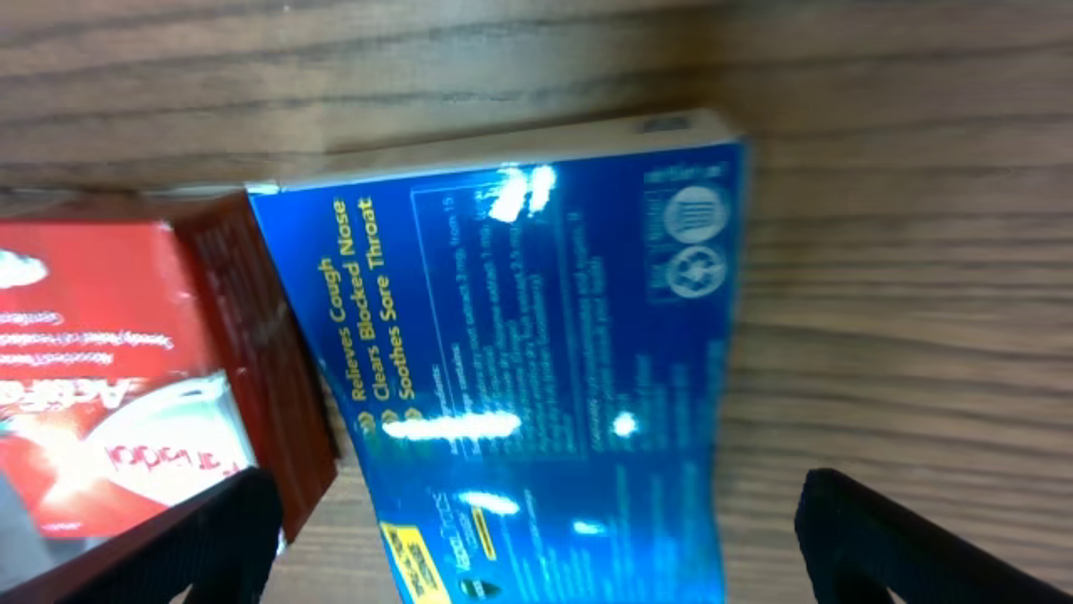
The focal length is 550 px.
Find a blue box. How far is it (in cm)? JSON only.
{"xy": [508, 262], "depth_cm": 9.0}
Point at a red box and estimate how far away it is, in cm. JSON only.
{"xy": [161, 395], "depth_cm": 11.6}
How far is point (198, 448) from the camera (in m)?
0.12
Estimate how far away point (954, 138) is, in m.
0.10
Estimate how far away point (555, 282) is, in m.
0.09
